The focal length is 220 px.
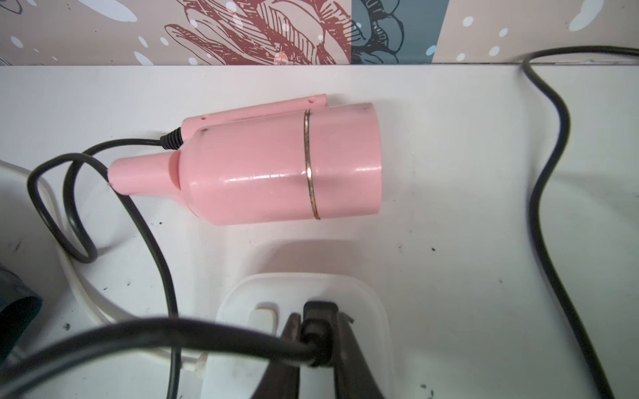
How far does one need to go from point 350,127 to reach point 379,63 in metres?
0.18

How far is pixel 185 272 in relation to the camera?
0.559 feet

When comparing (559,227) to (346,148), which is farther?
(559,227)

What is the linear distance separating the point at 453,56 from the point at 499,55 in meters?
0.04

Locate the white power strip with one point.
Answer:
[359,297]

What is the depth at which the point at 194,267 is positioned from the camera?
171mm

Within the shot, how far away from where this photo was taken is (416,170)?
7.01 inches

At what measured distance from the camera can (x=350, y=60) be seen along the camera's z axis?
0.850ft

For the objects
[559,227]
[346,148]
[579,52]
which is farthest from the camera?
[579,52]

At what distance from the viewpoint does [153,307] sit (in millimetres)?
163

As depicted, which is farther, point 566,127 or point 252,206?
point 566,127

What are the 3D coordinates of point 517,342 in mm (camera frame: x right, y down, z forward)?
(116, 79, 130)

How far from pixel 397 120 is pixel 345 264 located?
126mm

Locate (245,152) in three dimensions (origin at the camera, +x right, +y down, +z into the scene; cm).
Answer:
(-4.0, -2.3, 12.5)

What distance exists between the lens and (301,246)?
16.7cm

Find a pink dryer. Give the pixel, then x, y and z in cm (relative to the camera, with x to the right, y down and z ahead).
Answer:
(276, 166), at (-2.2, -1.6, 12.2)

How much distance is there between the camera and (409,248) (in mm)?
157

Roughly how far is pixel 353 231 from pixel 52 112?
0.37 metres

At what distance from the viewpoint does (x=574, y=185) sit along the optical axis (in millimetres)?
159
